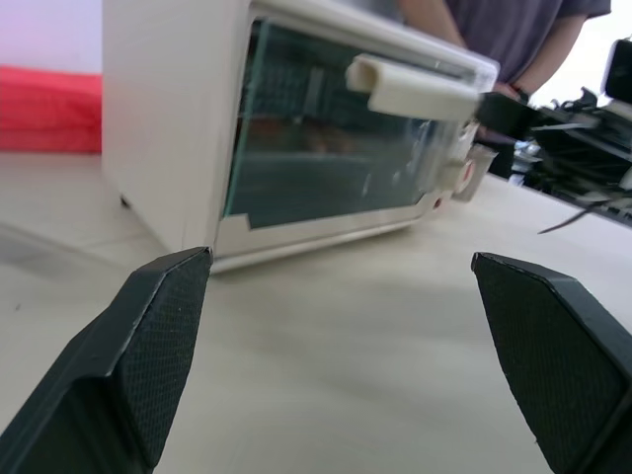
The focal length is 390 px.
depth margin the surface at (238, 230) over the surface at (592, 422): 8.0 inches.
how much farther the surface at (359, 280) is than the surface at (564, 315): 10.9 inches.
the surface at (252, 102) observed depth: 9.0 inches.
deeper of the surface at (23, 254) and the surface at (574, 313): The surface at (23, 254).
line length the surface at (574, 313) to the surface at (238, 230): 8.7 inches.
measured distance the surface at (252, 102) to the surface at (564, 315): 8.0 inches.
